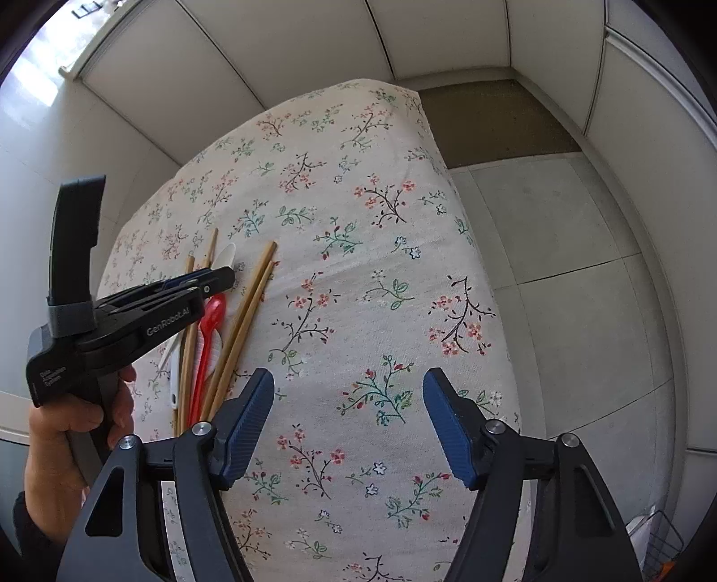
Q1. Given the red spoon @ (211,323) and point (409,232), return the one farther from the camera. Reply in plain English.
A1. The red spoon @ (211,323) is deeper.

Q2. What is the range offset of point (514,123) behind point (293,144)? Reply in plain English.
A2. That's about 262 millimeters.

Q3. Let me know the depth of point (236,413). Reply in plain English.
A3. Estimated at 83 millimeters.

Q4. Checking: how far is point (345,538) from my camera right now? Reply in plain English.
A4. Approximately 150 millimeters.

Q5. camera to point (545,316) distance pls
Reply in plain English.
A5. Its depth is about 420 millimeters.

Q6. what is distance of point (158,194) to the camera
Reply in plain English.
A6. 379 millimeters from the camera.

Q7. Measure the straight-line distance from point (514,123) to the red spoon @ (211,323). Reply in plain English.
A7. 846 millimeters

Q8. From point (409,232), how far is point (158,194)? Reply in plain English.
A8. Just about 450 millimeters.

